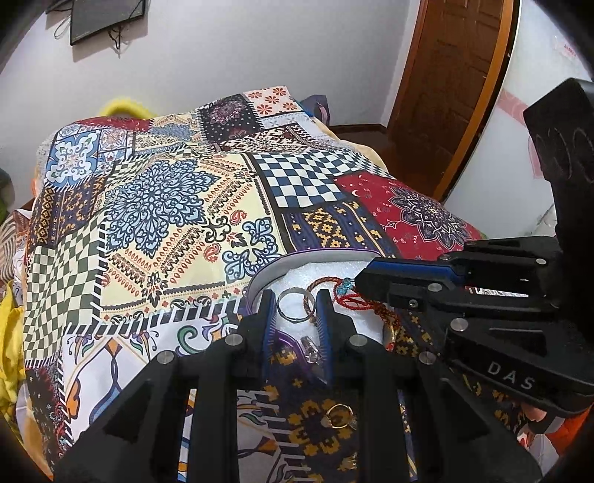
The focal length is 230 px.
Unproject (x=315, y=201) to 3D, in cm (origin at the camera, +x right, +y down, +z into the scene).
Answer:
(1.9, -4.0, 24.0)

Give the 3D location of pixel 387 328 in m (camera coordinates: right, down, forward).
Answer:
(0.055, 0.055, 0.126)

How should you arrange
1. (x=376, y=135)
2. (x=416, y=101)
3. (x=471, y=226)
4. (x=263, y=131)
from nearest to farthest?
(x=471, y=226) < (x=263, y=131) < (x=416, y=101) < (x=376, y=135)

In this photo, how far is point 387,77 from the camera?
1.491 meters

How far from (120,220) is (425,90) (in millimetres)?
2032

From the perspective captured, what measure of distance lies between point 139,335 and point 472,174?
1267 mm

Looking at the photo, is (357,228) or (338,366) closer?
(338,366)

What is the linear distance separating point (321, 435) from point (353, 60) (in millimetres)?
1873

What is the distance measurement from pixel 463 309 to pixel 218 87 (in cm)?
138.2

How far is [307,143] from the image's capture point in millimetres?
468

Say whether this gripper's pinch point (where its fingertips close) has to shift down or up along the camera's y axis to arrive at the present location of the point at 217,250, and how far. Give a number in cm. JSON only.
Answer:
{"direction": "up", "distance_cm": 2.6}

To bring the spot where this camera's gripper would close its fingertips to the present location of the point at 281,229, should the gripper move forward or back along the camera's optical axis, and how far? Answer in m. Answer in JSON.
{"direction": "forward", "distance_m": 0.076}

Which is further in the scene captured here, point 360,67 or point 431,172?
point 431,172

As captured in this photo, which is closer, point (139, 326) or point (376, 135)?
point (139, 326)

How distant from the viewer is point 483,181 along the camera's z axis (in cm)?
79.4

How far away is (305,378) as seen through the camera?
133mm

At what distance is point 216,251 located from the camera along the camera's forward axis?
0.181 meters

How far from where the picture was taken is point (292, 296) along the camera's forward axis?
151 mm

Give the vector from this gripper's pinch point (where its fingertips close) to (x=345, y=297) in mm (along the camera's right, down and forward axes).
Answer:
(32, 4, 17)

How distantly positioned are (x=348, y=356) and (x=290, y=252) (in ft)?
0.424

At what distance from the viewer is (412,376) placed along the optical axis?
0.061 meters

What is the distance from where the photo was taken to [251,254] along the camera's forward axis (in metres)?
0.186

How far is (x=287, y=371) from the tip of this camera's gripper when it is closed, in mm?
54

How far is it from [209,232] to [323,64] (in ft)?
5.101

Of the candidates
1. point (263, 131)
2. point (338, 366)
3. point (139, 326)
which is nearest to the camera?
point (338, 366)

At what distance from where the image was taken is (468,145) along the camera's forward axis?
77.8cm

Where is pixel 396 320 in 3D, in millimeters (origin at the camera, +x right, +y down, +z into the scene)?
(61, 50, 126)
